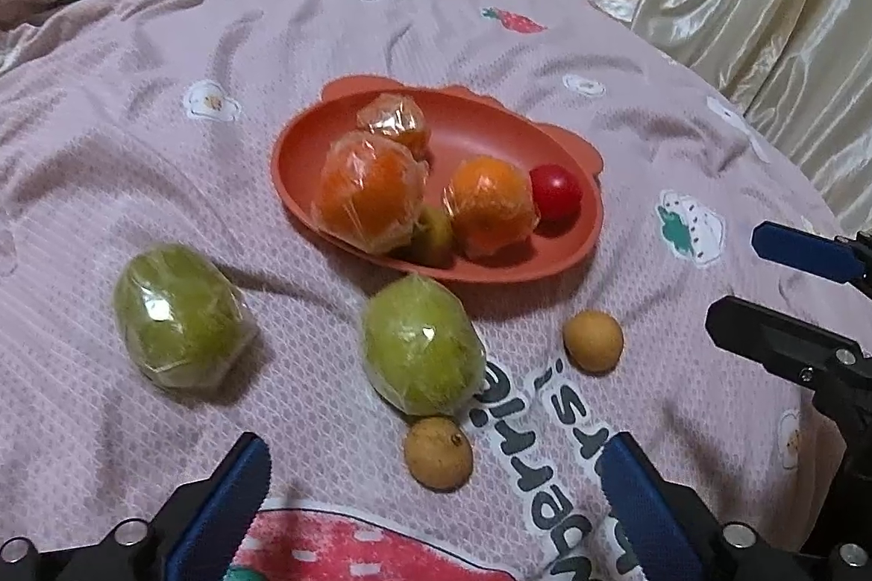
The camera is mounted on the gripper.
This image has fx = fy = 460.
[request] Is it false or true that the red tomato at (555, 189) lies on the side of the green fruit at (423, 350) opposite the left?
A) true
B) false
[reply] A) true
[request] Sorting the red tomato at (555, 189) and the green fruit at (423, 350) by pixel row counted from the top, smallest first, which ends up first in the list: the red tomato at (555, 189) or the green fruit at (423, 350)?
A) the red tomato
B) the green fruit
[reply] A) the red tomato
[request] Suppose the red tomato at (555, 189) is pushed on its right side, camera view. Does it slide toward the green fruit at (423, 350)?
A) no
B) yes
[reply] B) yes
